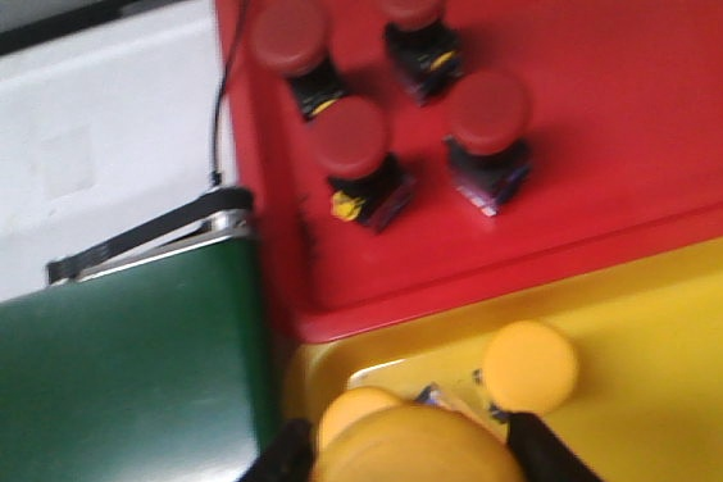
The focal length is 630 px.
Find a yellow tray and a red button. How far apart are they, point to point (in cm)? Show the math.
Yellow tray: at (694, 410), depth ≈ 30.9 cm
Red button: at (489, 105), depth ≈ 27.9 cm
Gap across the image ≈ 17.4 cm
Depth gap = 30.9 − 27.9 = 3.0 cm
Distance = √(gap across the image² + depth gap²) = √(17.4² + 3.0²) = 17.7 cm
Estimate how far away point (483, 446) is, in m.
0.093
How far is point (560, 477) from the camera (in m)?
0.088
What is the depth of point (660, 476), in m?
0.304
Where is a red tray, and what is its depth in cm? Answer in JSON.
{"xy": [673, 135], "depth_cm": 34.3}
